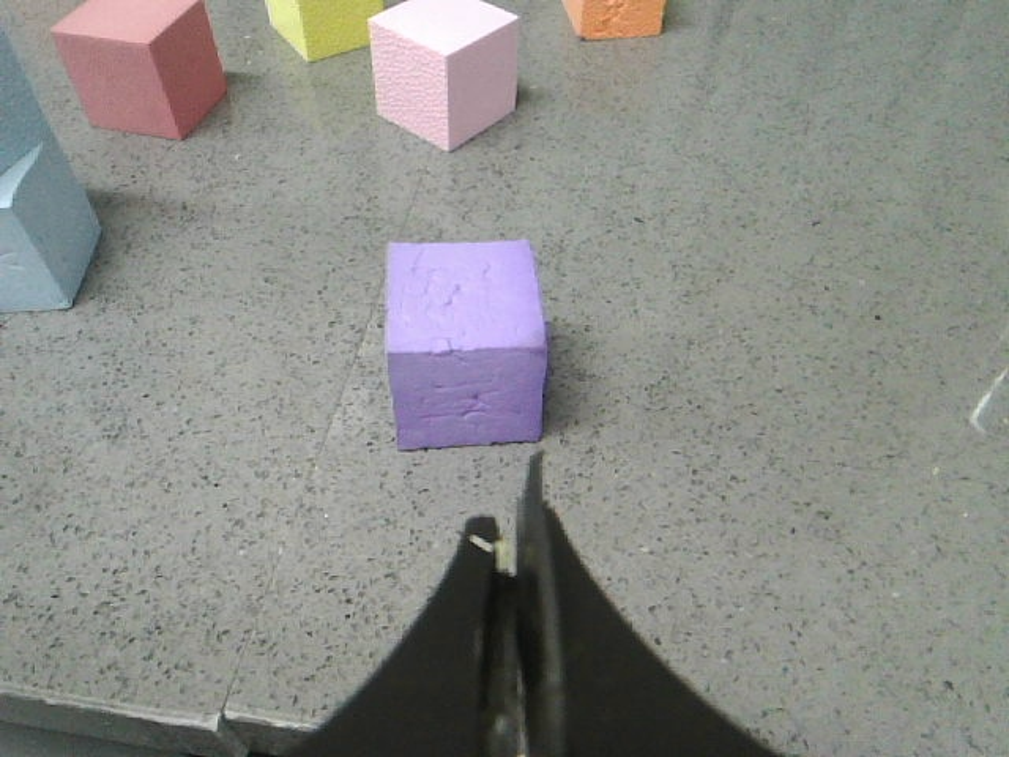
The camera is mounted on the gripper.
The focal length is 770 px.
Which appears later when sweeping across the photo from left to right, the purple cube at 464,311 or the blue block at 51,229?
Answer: The purple cube.
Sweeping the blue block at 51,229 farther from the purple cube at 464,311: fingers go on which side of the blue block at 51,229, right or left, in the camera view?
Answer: Right.
